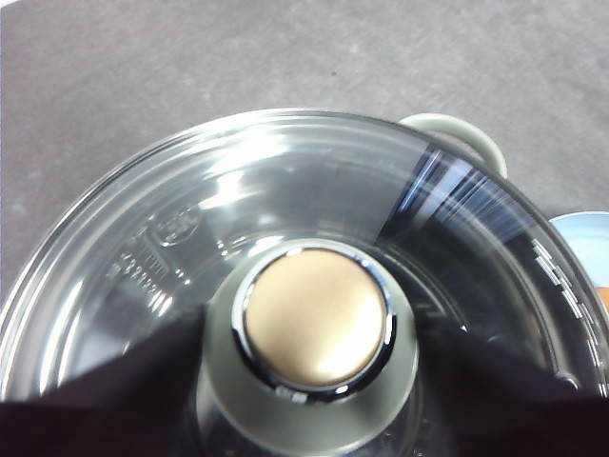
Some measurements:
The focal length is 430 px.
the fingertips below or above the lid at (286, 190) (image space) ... below
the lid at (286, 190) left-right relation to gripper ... left
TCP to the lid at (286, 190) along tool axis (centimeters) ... 9.6
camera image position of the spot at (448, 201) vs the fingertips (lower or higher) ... higher
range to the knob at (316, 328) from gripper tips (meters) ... 0.012
